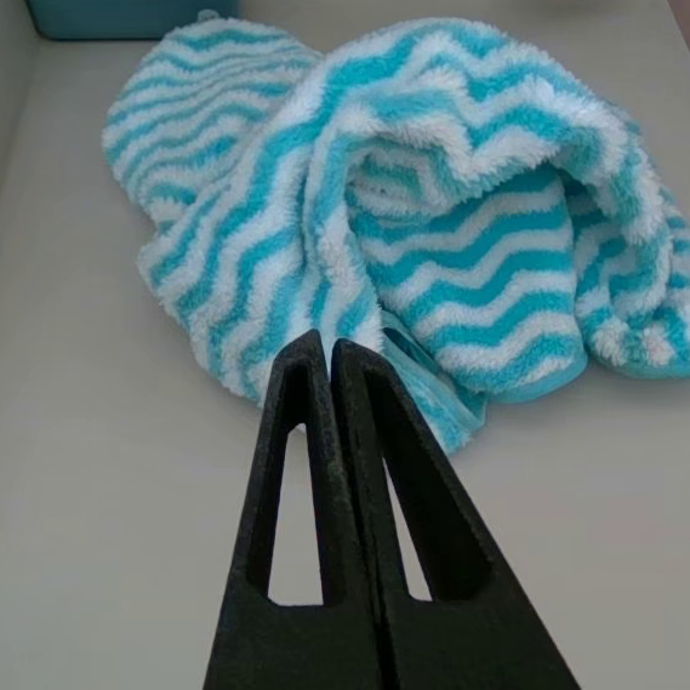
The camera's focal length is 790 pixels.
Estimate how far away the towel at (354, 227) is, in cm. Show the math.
Physical span ≈ 18.2 cm
Opposite edges: (152, 290), (640, 140)
Span in pixels = √((640 - 152)² + (290 - 140)²) = 511 px
Distance = focal length × physical span / span in pixels = 790 × 18.2 / 511 = 28.1 cm
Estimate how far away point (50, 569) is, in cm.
28.2
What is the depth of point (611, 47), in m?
0.414
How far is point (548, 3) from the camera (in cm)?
42.5
